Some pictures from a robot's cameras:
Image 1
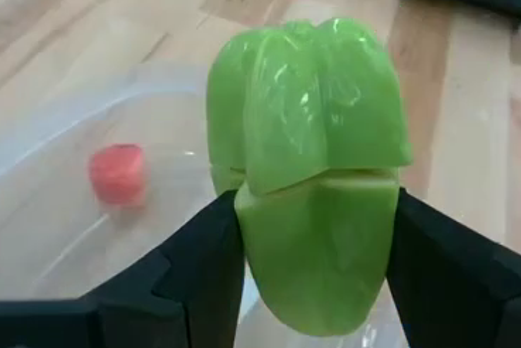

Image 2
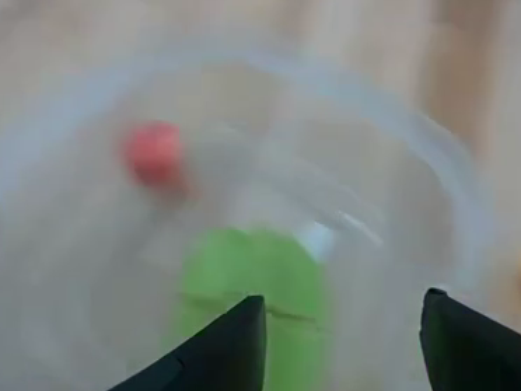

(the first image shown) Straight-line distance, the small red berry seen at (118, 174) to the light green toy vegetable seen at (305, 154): fourteen centimetres.
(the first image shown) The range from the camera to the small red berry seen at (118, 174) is twenty centimetres.
